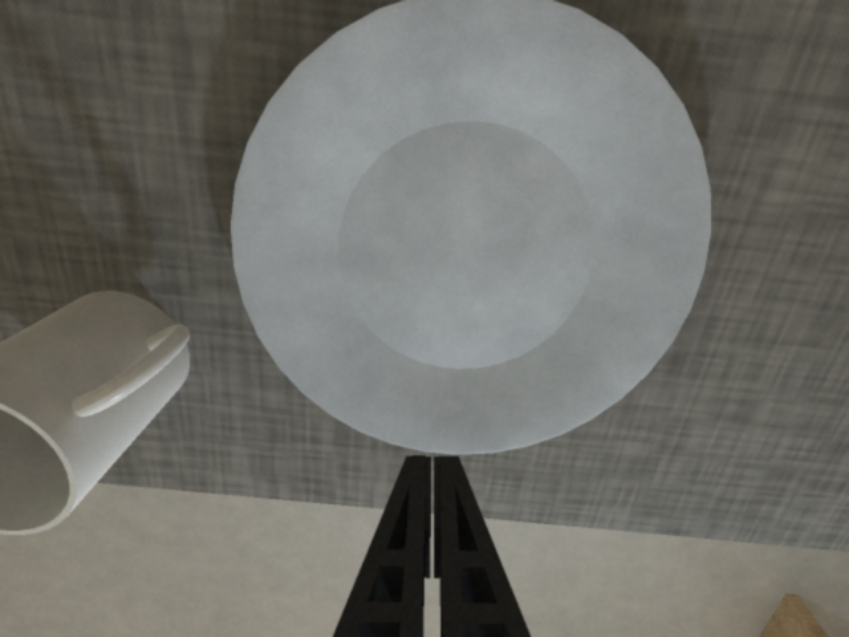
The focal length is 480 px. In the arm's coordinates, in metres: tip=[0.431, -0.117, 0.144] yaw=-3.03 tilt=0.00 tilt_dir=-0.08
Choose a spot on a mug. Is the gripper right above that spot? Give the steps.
Mug: pixel (61, 410)
Spot straight below the gripper: (433, 252)
Offset right in the image ≈ -0.169 m
Offset up in the image ≈ -0.044 m
Image right, in the arm's axes = (cos(yaw), sin(yaw)) = (cos(-3.03), sin(-3.03)) = (-0.994, -0.111)
Image up, in the arm's axes = (-sin(yaw), cos(yaw)) = (0.111, -0.994)
Move = offset right × image right + offset up × image up = -0.169 × (-0.994, -0.111) + (-0.044) × (0.111, -0.994) = (0.163, 0.062) m
Target = tip + move = (0.431, -0.117) + (0.163, 0.062) = (0.594, -0.055) m
Length of the move = √(0.163² + 0.062²) = 0.174 m
Lined up (within 0.02 m)? 0.174 ≥ 0.02, so no
